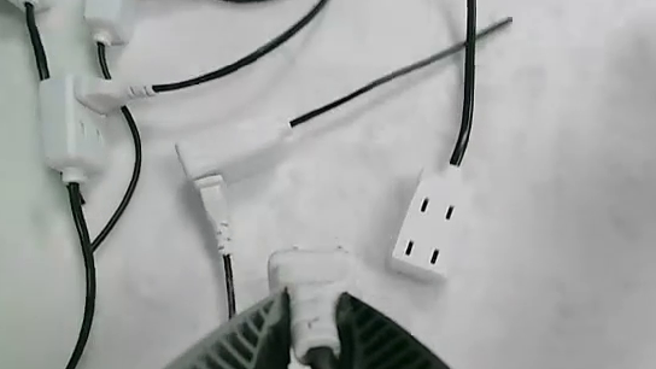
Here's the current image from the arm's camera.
Moving the white connector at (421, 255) over to the small white plug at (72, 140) requires a horizontal shift in the frame to the left.
Considering only the image's vertical axis, the way the small white plug lies from the white connector is up.
